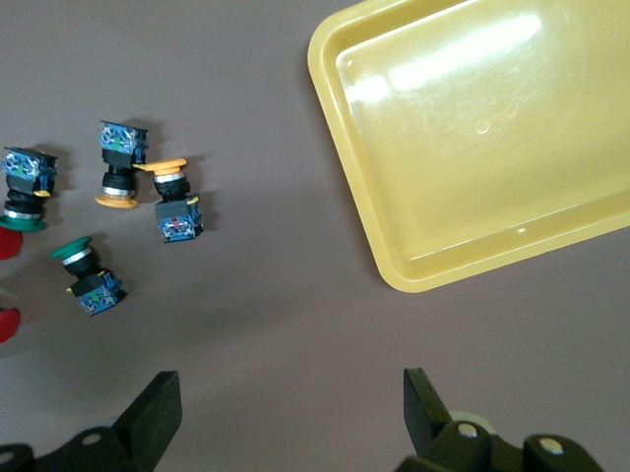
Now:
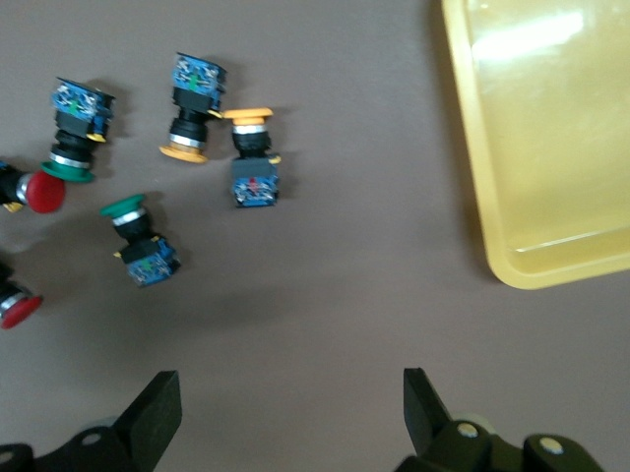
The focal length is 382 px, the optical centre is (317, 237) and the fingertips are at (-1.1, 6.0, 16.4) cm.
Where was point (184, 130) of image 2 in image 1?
[113, 183]
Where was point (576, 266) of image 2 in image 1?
[451, 270]
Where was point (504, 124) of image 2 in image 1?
[380, 155]
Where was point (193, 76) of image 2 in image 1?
[116, 138]
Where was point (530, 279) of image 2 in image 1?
[416, 284]
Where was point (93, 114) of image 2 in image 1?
[36, 175]
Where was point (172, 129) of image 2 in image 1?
[104, 182]
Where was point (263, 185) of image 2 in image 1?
[184, 222]
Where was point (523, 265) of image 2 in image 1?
[409, 272]
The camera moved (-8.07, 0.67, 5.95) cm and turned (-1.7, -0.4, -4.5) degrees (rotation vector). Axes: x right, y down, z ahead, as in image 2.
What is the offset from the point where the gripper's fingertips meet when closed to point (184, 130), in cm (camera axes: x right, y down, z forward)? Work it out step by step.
Match in image 1: (113, 183)
Lens distortion: small
With the camera's turn undone = (113, 183) rotated by (1.7, 0.4, 4.5) degrees = (121, 156)
Disparity in x = 121 - 184 = -63 px
Pixels from centre = 121 - 317 = -196 px
Depth = (focal length * move right - pixels from centre * move ahead) / disparity = (382 * (-8.07) - (-196) * 5.95) / (-63) = (-3082.74 - (-1166.2)) / (-63) = -1916.54 / (-63) = 30.4 cm
Right of the camera = (x - centre x) * depth / focal length = (184 - 317) * 30.4 / 382 = -10.6 cm
Down from the camera = (y - centre y) * depth / focal length = (130 - 237) * 30.4 / 382 = -8.5 cm
From the fingertips = (right, down, depth) - fingertips = (-10.6, -8.5, 30.4) - (-1.1, 6.0, 16.4) = (-9.5, -14.5, 14.0) cm
If I closed now, would that point be between the fingertips? no
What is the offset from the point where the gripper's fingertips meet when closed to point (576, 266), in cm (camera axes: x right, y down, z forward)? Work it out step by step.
Match in image 1: (451, 270)
Lens distortion: small
With the camera's turn undone = (451, 270) rotated by (1.7, 0.4, 4.5) degrees = (451, 269)
Disparity in x = 451 - 576 = -125 px
Pixels from centre = 451 - 317 = 134 px
Depth = (focal length * move right - pixels from centre * move ahead) / disparity = (382 * (-8.07) - 134 * 5.95) / (-125) = (-3082.74 - 797.3) / (-125) = -3880.04 / (-125) = 31.0 cm
Right of the camera ~ 21.3 cm
Down from the camera ~ 2.4 cm
From the fingertips = (right, down, depth) - fingertips = (21.3, 2.4, 31.0) - (-1.1, 6.0, 16.4) = (22.4, -3.6, 14.6) cm
If I closed now, would that point be between the fingertips? no
